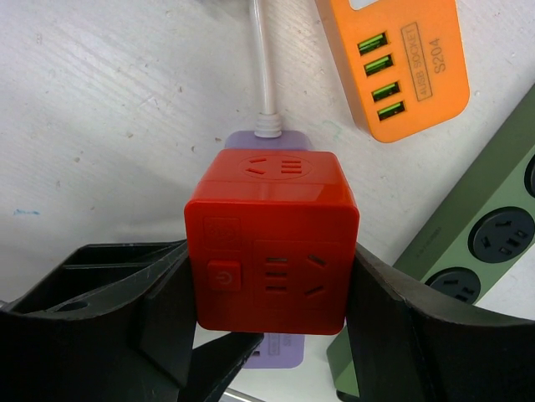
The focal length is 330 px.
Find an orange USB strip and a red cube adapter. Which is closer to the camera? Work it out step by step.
Orange USB strip: at (396, 49), depth: about 14.1 cm
Red cube adapter: at (272, 215), depth: about 10.9 cm
Compare the depths: 10.9 < 14.1
Closer to the camera: red cube adapter
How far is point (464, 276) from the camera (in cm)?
19.7
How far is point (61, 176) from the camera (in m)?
0.195
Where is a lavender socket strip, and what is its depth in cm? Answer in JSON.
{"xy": [281, 351], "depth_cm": 21.9}
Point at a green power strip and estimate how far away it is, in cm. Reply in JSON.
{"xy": [480, 230], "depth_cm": 18.3}
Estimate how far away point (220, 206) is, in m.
0.108
